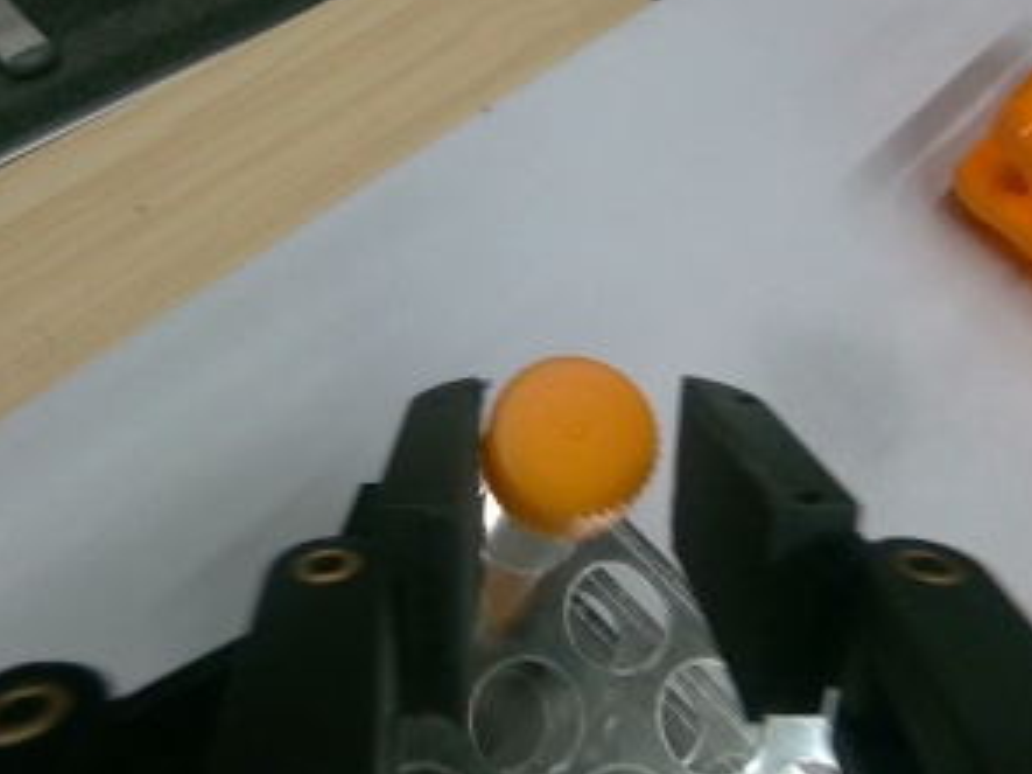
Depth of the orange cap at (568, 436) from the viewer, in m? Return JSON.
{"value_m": 0.074}
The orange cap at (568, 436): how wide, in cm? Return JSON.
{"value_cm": 1.6}
